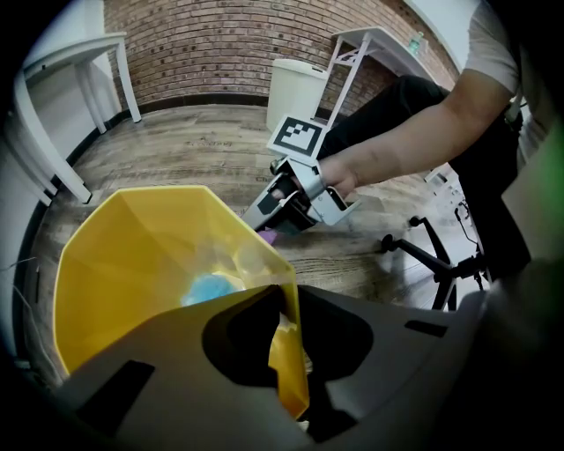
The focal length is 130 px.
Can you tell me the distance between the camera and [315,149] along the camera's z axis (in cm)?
14.9

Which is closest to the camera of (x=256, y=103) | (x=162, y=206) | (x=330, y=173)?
(x=162, y=206)

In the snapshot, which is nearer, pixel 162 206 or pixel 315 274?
pixel 162 206

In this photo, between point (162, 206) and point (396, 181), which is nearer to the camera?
point (162, 206)

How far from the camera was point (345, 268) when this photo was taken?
39.8 centimetres

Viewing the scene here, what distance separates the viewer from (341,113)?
102.1cm

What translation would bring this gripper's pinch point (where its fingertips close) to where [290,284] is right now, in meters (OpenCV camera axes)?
(-0.002, -0.009, -0.021)

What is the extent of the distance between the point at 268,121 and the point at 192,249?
86.5 cm

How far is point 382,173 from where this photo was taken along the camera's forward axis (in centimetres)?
17.2

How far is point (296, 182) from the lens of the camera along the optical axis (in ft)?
0.561

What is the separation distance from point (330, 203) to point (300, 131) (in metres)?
0.103

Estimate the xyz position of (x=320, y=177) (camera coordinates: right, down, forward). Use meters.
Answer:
(0.046, -0.053, 0.151)

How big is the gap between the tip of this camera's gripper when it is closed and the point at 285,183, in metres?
0.121

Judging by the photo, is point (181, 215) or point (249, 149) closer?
point (181, 215)

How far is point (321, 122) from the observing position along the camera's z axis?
39.18 inches

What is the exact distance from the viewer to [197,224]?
0.134 m

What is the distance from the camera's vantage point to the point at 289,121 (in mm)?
153

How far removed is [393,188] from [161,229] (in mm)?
1115

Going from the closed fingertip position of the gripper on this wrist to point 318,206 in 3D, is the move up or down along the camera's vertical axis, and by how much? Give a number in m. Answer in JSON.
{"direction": "up", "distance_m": 0.074}

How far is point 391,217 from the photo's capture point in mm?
583

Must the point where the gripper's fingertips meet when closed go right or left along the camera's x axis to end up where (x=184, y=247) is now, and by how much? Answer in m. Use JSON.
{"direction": "left", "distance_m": 0.128}

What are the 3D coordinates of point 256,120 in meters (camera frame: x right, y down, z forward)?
(-0.178, -0.694, 0.772)

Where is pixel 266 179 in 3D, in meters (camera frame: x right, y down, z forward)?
(-0.061, -0.168, 0.510)

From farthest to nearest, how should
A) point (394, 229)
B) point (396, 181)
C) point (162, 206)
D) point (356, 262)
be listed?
point (396, 181) → point (394, 229) → point (356, 262) → point (162, 206)

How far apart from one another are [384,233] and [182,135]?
1158 mm

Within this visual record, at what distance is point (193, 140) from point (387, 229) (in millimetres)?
1062

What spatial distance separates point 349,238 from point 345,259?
3.39 inches
